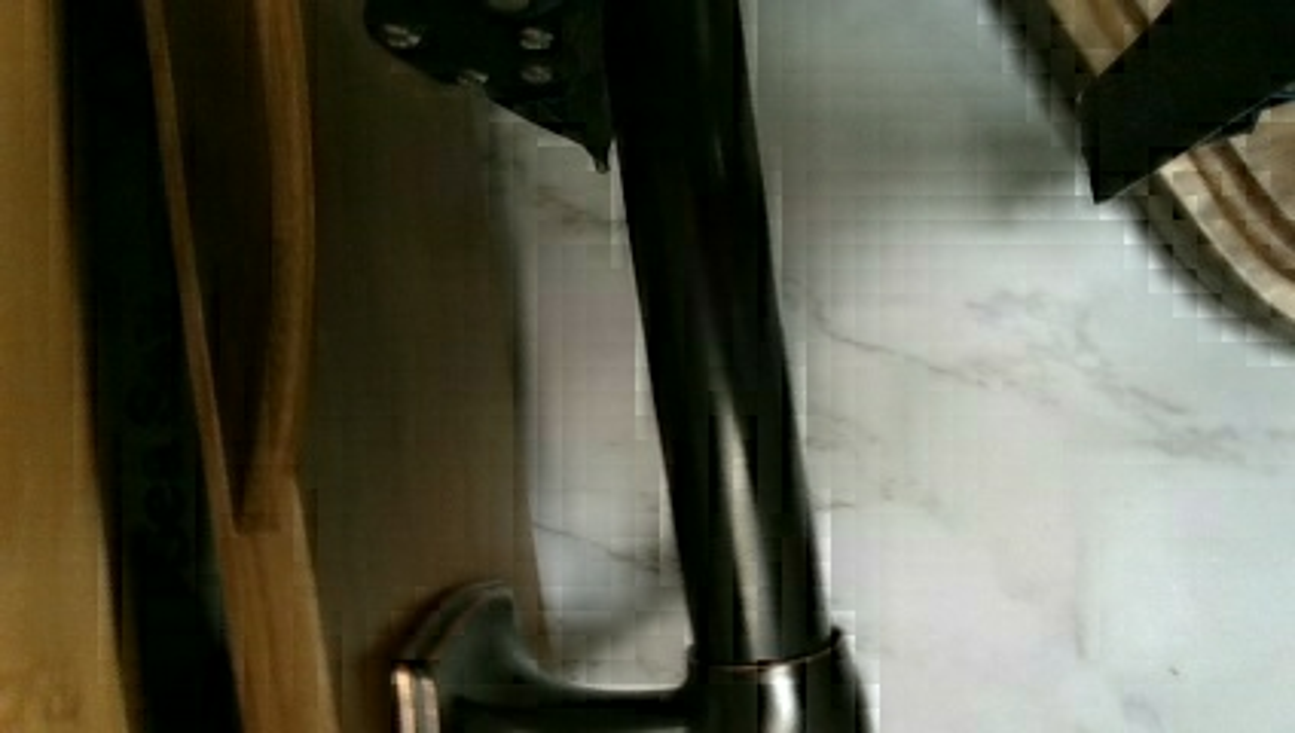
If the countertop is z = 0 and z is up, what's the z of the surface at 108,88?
12.3 cm
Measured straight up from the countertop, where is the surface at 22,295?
13.0 cm
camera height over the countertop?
22.1 cm
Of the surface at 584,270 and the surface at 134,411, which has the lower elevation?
the surface at 584,270
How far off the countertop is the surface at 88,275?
12.8 cm
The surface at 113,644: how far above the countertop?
12.9 cm
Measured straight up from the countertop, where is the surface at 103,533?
12.9 cm
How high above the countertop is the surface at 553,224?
0.0 cm
